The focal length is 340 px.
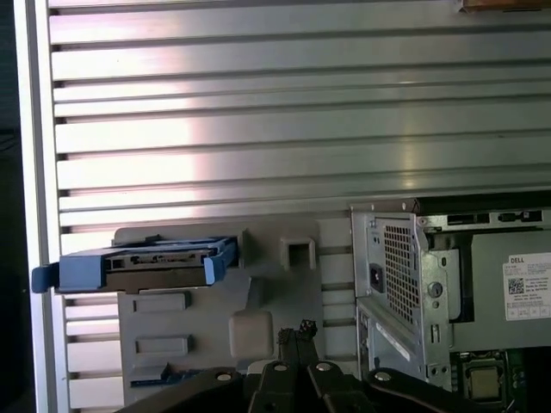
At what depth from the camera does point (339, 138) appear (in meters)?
0.374

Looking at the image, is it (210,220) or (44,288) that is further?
(210,220)

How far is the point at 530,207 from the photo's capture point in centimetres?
20.8

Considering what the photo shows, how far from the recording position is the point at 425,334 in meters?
0.203

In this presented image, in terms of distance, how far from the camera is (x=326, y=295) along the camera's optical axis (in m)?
0.373

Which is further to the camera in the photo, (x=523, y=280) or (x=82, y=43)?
(x=82, y=43)

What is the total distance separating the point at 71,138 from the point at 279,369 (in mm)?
365

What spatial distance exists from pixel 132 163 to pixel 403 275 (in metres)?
0.294

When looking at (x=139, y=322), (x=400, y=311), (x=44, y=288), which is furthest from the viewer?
(x=139, y=322)

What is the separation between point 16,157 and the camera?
3.839 feet

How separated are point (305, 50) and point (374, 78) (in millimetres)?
83

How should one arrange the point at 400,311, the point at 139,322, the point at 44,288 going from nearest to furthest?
the point at 44,288
the point at 400,311
the point at 139,322

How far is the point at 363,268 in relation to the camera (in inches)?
14.22

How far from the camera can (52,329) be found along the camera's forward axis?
368mm

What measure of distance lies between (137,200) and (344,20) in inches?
11.90

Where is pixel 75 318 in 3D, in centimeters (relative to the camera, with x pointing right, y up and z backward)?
(-21.9, -11.8, -36.8)

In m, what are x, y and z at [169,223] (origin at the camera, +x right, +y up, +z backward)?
(-0.115, -0.014, -0.369)

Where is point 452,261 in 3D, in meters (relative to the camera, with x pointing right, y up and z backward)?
(0.107, -0.031, -0.205)

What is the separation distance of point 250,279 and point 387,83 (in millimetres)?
261

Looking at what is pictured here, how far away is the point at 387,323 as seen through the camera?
28.3 centimetres

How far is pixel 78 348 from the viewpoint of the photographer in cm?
36.5

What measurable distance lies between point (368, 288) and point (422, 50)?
270mm

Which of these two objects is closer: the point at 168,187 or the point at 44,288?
the point at 44,288
